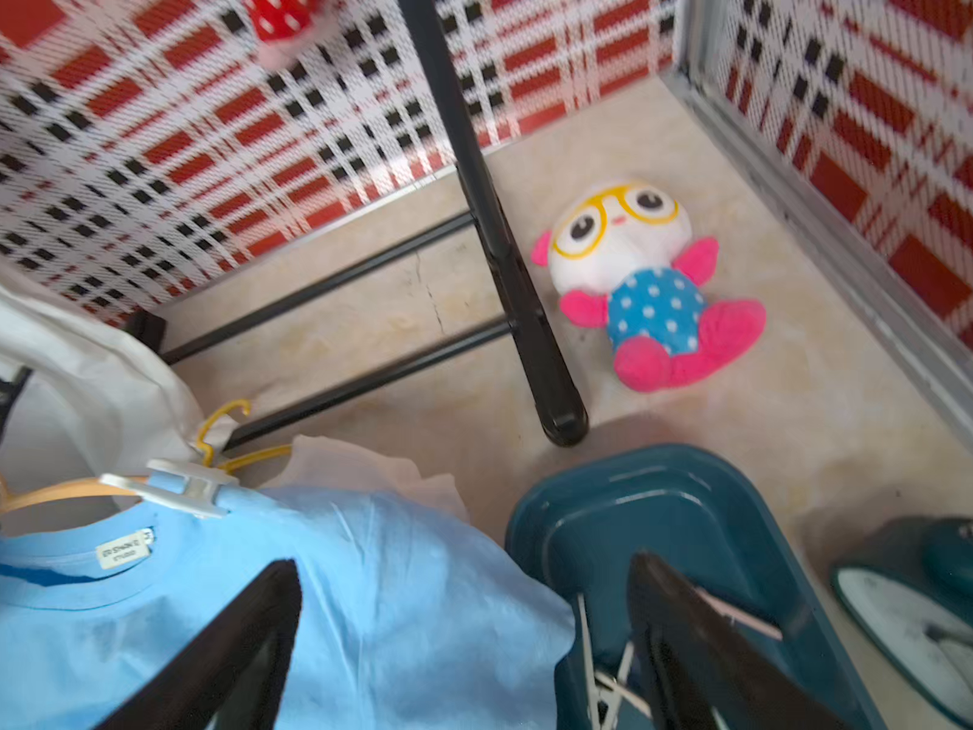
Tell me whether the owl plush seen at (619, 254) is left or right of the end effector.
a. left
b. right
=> b.
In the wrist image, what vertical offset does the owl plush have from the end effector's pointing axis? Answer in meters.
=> Up: 0.008 meters.
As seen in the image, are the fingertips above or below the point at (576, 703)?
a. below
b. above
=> b.
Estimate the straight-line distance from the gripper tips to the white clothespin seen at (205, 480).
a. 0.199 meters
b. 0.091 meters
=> a.
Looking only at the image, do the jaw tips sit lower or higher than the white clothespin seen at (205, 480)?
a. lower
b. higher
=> a.
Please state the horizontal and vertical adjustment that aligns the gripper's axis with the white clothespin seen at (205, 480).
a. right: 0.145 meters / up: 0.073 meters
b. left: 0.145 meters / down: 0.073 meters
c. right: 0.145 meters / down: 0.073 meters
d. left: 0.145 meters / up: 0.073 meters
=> b.
